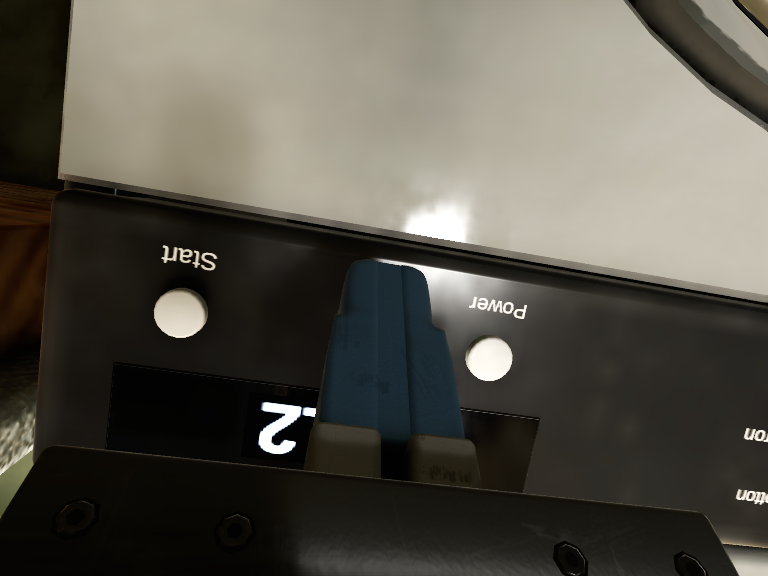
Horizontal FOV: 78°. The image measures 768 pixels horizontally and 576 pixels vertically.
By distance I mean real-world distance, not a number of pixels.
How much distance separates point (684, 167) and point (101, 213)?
0.198m

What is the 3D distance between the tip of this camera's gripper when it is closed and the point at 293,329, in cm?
4.1

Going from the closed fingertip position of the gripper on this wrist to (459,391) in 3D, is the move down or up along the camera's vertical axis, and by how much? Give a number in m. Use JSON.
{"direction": "down", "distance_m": 0.029}

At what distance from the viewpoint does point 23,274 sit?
11.25 inches

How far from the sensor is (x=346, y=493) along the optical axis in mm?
63

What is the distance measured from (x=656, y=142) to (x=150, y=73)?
0.557 feet

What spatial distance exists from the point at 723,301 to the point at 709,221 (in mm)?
32

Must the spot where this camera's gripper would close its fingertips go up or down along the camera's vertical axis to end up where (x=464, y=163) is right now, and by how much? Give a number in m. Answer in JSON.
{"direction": "up", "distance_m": 0.050}

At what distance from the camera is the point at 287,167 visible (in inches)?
6.11

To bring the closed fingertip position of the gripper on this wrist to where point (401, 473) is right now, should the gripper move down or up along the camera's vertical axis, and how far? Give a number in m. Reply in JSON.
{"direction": "down", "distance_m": 0.024}

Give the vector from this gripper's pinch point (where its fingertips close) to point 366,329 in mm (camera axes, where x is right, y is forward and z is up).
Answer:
(-1, -34, -1)

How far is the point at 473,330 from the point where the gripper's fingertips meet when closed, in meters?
0.049

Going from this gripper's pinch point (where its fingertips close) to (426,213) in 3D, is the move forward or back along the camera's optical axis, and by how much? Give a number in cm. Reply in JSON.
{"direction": "forward", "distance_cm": 3.1}

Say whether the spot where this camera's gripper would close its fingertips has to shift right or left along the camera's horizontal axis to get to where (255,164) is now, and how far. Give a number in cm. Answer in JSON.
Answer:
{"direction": "left", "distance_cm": 3.9}

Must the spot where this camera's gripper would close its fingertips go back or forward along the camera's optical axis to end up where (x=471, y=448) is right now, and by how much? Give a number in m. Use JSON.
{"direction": "back", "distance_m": 0.052}

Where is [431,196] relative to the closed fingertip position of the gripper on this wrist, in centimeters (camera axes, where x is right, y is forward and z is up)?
(1.9, 3.0, 3.9)

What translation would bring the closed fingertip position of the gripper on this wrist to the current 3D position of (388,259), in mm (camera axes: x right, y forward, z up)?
(4, 28, 18)

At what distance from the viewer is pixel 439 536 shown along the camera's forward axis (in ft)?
0.200

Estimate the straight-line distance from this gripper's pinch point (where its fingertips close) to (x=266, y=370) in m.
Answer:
0.052

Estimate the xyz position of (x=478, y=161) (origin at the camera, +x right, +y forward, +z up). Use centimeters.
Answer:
(3.2, 16.1, 4.3)
